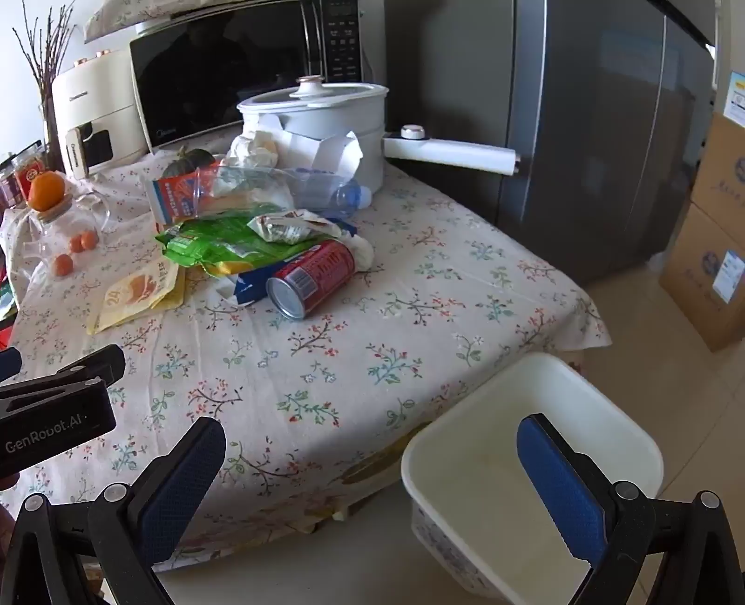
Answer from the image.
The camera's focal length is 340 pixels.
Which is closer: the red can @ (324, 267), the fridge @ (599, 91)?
red can

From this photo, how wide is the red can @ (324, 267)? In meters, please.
0.050

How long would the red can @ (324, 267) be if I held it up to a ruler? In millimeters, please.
96

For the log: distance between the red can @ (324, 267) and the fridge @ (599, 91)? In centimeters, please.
60.0

